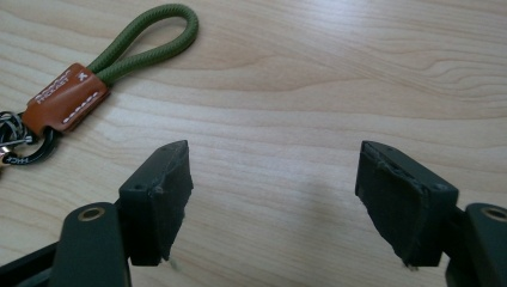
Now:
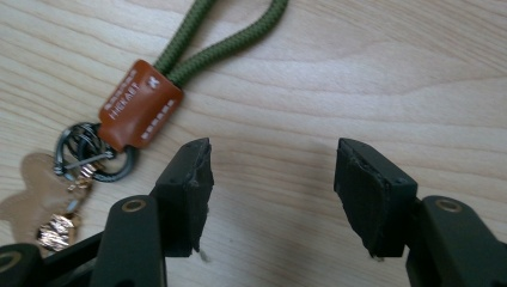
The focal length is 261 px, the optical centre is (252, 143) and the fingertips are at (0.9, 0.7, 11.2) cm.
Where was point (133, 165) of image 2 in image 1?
[49, 151]
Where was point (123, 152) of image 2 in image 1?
[44, 137]
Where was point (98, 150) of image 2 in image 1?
[19, 135]
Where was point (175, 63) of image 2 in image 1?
[105, 67]
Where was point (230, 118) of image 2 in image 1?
[150, 112]
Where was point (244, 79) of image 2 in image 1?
[162, 82]
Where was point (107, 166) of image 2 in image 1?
[21, 150]
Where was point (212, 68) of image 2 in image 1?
[135, 75]
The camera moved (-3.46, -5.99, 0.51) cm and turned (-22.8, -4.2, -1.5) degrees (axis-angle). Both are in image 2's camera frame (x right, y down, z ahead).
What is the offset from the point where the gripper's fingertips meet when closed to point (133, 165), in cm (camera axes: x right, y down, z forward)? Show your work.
Same point in image 1: (49, 151)
Lens distortion: small
Without the rotation = (49, 151) rotated by (22.8, 4.2, 1.5) degrees = (66, 40)
Shift in y = 40 - 165 = -125 px
Pixels from centre = 40 - 143 = -103 px
Depth = (focal length * move down - pixels from centre * move ahead) / shift = (261 * (-5.99) - (-103) * 0.51) / (-125) = (-1563.39 - (-52.53)) / (-125) = -1510.86 / (-125) = 12.1 cm
Right of the camera = (x - centre x) * depth / focal length = (133 - 252) * 12.1 / 261 = -5.5 cm
Down from the camera = (y - centre y) * depth / focal length = (165 - 143) * 12.1 / 261 = 1.0 cm
Offset = (right, down, depth) - fingertips = (-5.5, 1.0, 12.1) - (0.9, 0.7, 11.2) = (-6.4, 0.3, 0.9) cm
Between the fingers? no
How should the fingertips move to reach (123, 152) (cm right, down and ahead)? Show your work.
Same point in image 1: (44, 137)
Lens distortion: small
Without the rotation = (44, 137) rotated by (22.8, 4.2, 1.5) degrees = (57, 24)
Shift in y = 24 - 152 = -128 px
Pixels from centre = 24 - 143 = -119 px
Depth = (focal length * move down - pixels from centre * move ahead) / shift = (261 * (-5.99) - (-119) * 0.51) / (-128) = (-1563.39 - (-60.69)) / (-128) = -1502.7 / (-128) = 11.7 cm
Right of the camera = (x - centre x) * depth / focal length = (123 - 252) * 11.7 / 261 = -5.8 cm
Down from the camera = (y - centre y) * depth / focal length = (152 - 143) * 11.7 / 261 = 0.4 cm
Offset = (right, down, depth) - fingertips = (-5.8, 0.4, 11.7) - (0.9, 0.7, 11.2) = (-6.7, -0.3, 0.5) cm
Between the fingers? no
